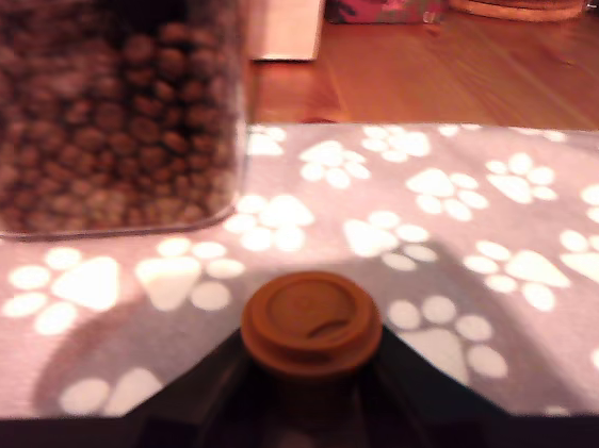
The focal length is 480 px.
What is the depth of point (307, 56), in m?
0.295
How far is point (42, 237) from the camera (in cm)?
16.0
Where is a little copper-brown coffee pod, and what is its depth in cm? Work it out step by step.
Pixel: (311, 325)
Opposite edges: (281, 277), (352, 395)
Apparent size = √((352 − 281)² + (395 − 277)²) = 138 px
True size ≈ 3.1 cm
Distance from the camera = focal length × true size ÷ apparent size = 480 × 3.1 ÷ 138 = 10.8 cm
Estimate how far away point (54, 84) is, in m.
0.129
